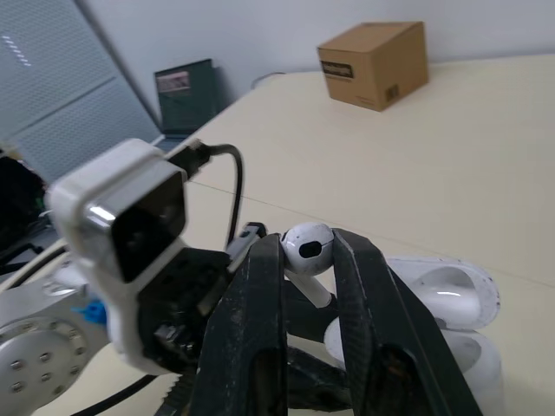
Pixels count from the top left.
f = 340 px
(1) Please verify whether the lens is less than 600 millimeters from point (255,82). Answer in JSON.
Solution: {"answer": false}
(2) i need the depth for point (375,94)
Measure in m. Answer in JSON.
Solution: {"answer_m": 0.509}
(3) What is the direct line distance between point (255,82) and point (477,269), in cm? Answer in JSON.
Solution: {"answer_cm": 86.2}
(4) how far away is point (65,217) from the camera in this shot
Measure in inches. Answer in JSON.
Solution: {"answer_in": 4.5}
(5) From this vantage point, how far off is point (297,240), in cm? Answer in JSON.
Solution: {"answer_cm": 9.6}
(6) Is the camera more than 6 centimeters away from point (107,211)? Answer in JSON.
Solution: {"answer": true}
